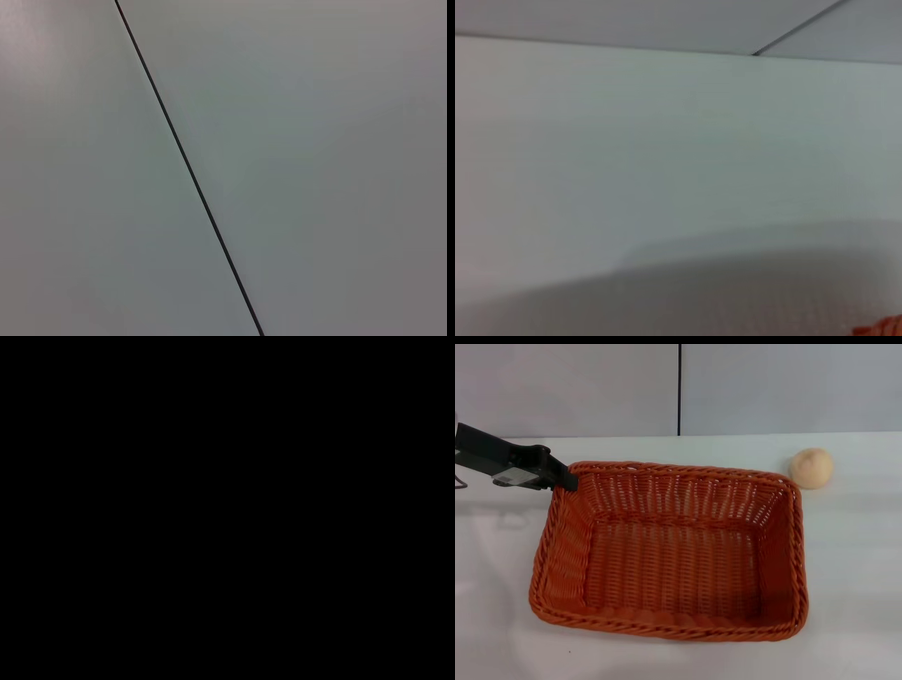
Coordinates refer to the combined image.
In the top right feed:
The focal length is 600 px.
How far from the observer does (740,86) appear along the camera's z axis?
0.36 metres

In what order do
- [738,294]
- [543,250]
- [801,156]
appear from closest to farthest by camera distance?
[543,250] < [738,294] < [801,156]

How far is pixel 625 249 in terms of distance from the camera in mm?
280

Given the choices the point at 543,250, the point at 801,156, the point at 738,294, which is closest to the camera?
the point at 543,250

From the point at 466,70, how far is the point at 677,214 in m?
0.12

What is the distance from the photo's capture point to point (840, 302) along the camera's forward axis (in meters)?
0.35

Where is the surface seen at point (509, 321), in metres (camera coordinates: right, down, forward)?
(-0.066, 0.060, 0.240)

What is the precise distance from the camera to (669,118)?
0.32 m

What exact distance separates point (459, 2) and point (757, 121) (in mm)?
185

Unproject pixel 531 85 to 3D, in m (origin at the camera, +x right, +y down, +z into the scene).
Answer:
(-0.067, -0.038, 0.277)

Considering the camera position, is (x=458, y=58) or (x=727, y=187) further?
(x=727, y=187)

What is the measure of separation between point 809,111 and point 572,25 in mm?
181

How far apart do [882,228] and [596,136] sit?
0.22 m

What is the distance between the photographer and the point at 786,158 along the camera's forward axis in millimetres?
366

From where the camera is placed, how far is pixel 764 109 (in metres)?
0.37

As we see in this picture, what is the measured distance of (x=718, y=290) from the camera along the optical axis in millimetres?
305

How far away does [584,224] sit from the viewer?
0.27 meters

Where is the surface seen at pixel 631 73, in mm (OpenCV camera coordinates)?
(-25, -49, 314)

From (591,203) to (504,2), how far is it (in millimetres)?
94

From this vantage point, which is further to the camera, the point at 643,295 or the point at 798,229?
the point at 798,229

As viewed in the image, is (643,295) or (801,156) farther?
(801,156)

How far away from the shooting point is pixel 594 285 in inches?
10.44

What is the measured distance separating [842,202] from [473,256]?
236mm
